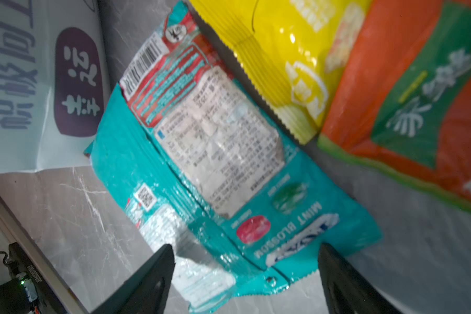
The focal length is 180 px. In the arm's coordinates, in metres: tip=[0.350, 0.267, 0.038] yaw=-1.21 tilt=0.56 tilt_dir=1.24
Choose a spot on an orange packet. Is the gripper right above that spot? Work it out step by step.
Orange packet: at (421, 95)
Going straight down, the gripper lands at: (243, 252)
Error right in the picture: about 0.067 m
Error up in the picture: about 0.072 m
Picture right, in the arm's axes = (cos(yaw), sin(yaw)) = (cos(-1.21), sin(-1.21)) = (0.353, -0.936)
Picture up, in the arm's axes = (-sin(yaw), cos(yaw)) = (0.936, 0.353)
Move = error right * picture right + error up * picture up = 0.067 * (0.353, -0.936) + 0.072 * (0.936, 0.353) = (0.091, -0.037) m
Goal = tip + move = (0.350, 0.267) + (0.091, -0.037) = (0.441, 0.230) m
Length of the move = sqrt(0.091^2 + (-0.037)^2) = 0.098 m
Lined up (within 0.02 m)? 0.098 >= 0.02, so no
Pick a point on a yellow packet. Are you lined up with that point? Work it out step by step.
Yellow packet: at (285, 54)
Going straight down, the gripper lands at: (243, 252)
Error right in the picture: about 0.021 m
Error up in the picture: about 0.089 m
Picture right, in the arm's axes = (cos(yaw), sin(yaw)) = (cos(-1.21), sin(-1.21)) = (0.353, -0.936)
Picture up, in the arm's axes = (-sin(yaw), cos(yaw)) = (0.936, 0.353)
Move = error right * picture right + error up * picture up = 0.021 * (0.353, -0.936) + 0.089 * (0.936, 0.353) = (0.091, 0.012) m
Goal = tip + move = (0.350, 0.267) + (0.091, 0.012) = (0.441, 0.279) m
Length of the move = sqrt(0.091^2 + 0.012^2) = 0.092 m
Lined up (within 0.02 m)? 0.092 >= 0.02, so no
